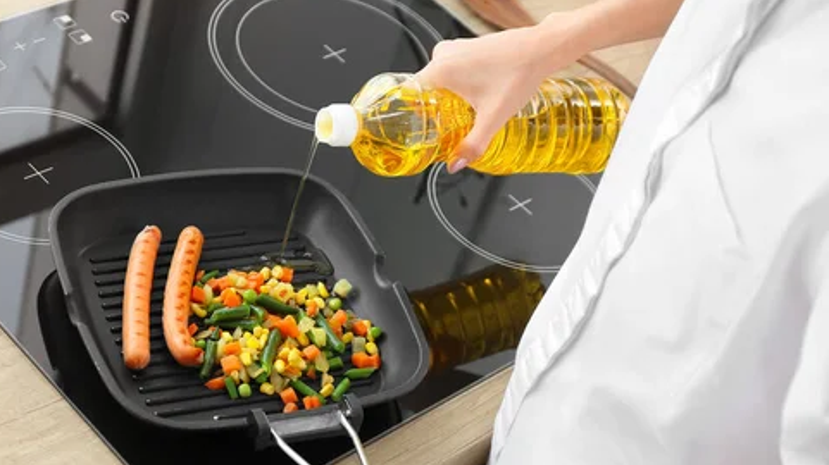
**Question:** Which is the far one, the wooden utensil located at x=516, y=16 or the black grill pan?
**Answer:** wooden utensil

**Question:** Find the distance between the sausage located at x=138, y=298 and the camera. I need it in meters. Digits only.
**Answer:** 1.36

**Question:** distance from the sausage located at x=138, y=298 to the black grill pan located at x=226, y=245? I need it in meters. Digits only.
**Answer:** 0.13

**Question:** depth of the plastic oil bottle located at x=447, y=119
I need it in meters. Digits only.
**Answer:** 1.45

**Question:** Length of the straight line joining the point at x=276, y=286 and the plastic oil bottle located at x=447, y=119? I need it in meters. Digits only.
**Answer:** 0.19

